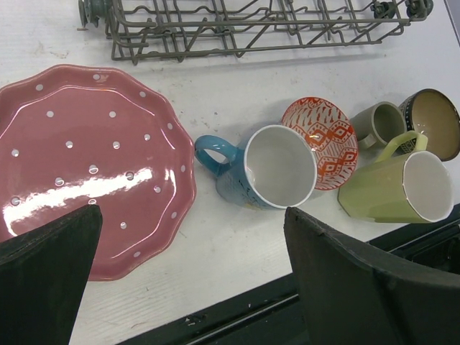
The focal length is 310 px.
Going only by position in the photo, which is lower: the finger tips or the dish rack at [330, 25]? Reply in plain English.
In the photo, the finger tips appear lower than the dish rack at [330, 25].
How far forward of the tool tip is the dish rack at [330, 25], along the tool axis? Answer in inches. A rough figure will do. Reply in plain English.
Looking down the gripper's axis, the fingertips are behind the dish rack at [330, 25] by 15 inches.
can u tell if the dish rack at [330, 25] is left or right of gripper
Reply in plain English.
In this image, the dish rack at [330, 25] sits on the gripper's right.
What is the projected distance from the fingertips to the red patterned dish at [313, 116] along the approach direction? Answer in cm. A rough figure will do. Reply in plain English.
The red patterned dish at [313, 116] lies ahead of the gripper tips, along the gripper axis, by 25 centimetres.
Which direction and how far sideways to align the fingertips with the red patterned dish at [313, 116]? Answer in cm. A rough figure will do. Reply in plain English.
The lateral shift required before the jaws line up with the red patterned dish at [313, 116] is 15 centimetres to the right.
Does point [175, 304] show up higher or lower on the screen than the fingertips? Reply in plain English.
In the photo, point [175, 304] appears lower than the fingertips.
